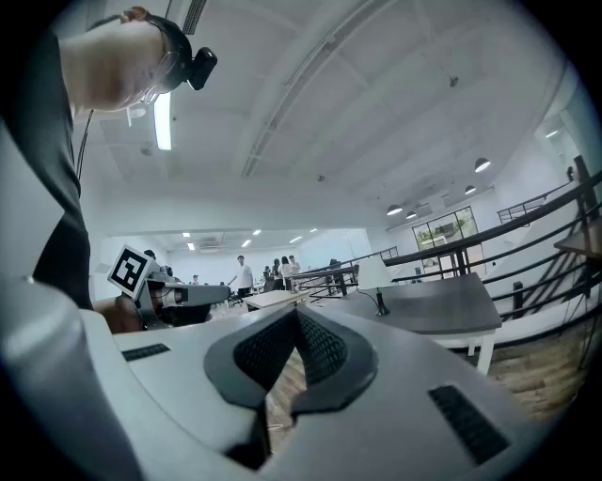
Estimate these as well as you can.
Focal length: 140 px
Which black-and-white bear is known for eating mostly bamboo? The giant panda is known for eating mostly bamboo.
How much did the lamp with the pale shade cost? The photo can't tell me the price of that lamp.
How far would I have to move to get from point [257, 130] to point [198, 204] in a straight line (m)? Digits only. 1.94
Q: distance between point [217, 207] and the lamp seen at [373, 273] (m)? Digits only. 3.21
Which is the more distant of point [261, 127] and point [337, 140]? point [337, 140]
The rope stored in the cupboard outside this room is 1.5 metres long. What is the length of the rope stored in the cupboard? The rope is 1.5 metres long.
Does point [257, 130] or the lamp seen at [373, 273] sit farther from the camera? point [257, 130]
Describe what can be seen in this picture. A wide-angle view past dark gripper fingers shows a bright white room with a person close by on the left, tables, a lamp with a pale shade, a dark curved railing and several people in the background.
